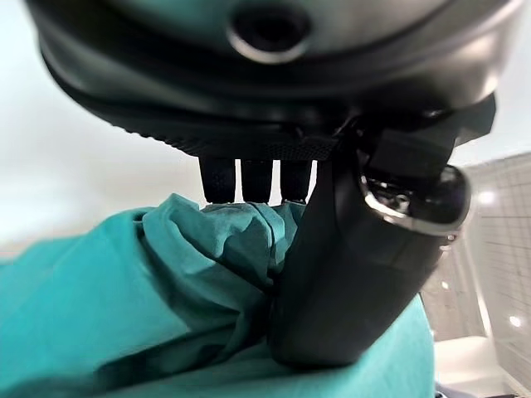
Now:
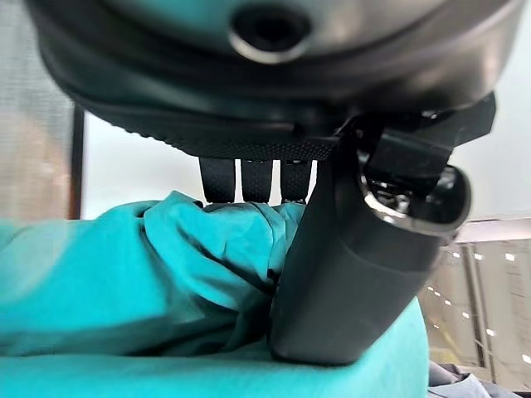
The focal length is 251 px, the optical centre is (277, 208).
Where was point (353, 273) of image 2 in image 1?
on the gripper
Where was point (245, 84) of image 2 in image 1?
on the gripper
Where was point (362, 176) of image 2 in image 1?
on the gripper
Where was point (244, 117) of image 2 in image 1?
on the gripper
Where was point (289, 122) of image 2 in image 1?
on the gripper
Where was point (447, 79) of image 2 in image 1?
on the gripper
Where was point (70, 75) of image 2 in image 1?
on the gripper
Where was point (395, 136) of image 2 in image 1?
on the gripper
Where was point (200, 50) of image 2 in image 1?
on the gripper
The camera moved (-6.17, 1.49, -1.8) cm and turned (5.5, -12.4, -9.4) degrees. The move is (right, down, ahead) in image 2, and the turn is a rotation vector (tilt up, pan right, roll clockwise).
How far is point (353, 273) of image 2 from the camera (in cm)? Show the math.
Match in image 1: it moves with the camera, so can't triangulate
Depth ≈ 6.8 cm
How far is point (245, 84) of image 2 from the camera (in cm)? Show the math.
Match in image 1: it moves with the camera, so can't triangulate
Depth ≈ 5.4 cm
